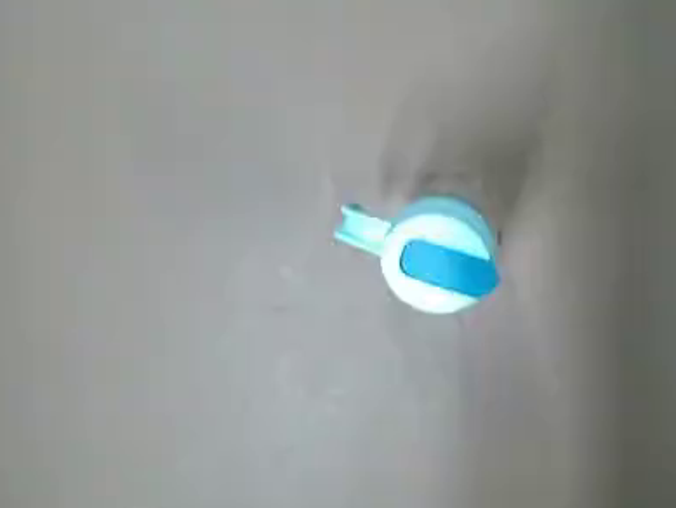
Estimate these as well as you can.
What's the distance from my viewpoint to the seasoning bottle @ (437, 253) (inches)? It's 14.1 inches away.
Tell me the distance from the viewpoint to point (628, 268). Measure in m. Around 0.531 metres.
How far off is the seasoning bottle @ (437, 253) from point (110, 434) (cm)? ~41.1 centimetres
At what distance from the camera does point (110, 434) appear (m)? About 0.628 metres from the camera.
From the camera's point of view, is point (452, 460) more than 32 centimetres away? Yes
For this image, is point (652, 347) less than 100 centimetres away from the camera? Yes
